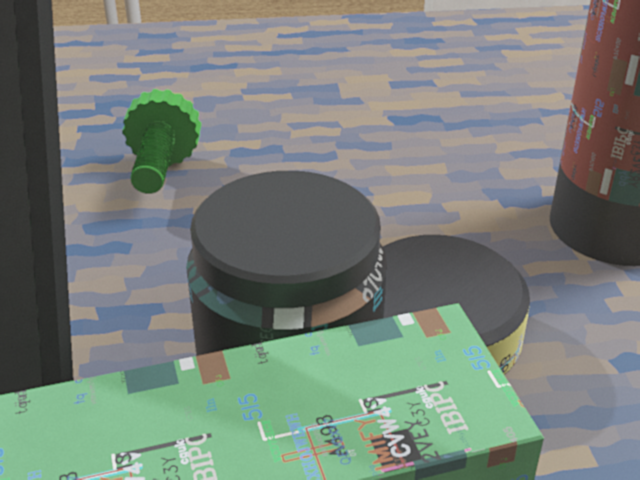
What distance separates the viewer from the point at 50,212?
322 mm

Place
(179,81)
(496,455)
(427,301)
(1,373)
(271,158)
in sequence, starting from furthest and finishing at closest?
(179,81) > (271,158) > (427,301) > (1,373) > (496,455)

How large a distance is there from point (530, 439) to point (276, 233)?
11.5 cm

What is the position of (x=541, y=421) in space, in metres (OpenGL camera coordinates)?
(0.100, -0.082, -0.401)

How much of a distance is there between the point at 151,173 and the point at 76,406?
0.256 m

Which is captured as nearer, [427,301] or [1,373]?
[1,373]

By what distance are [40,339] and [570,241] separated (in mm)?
296

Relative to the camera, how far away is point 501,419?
0.269m

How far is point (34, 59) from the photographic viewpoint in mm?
298

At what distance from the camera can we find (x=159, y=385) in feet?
0.917

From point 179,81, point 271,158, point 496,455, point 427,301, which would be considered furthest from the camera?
point 179,81

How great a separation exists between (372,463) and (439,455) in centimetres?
2.0

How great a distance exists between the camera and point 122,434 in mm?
264

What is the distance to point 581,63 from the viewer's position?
45.9 centimetres

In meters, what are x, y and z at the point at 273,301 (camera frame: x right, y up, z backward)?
(-0.016, -0.021, -0.307)

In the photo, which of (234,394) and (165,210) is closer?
(234,394)

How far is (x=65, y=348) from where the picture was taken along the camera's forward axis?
0.352 m

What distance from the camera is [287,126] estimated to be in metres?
0.613

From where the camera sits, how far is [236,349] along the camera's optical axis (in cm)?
29.3

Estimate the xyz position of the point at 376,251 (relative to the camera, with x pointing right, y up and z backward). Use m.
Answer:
(0.021, -0.004, -0.324)

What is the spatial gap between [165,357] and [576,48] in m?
0.450

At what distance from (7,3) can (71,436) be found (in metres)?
0.142
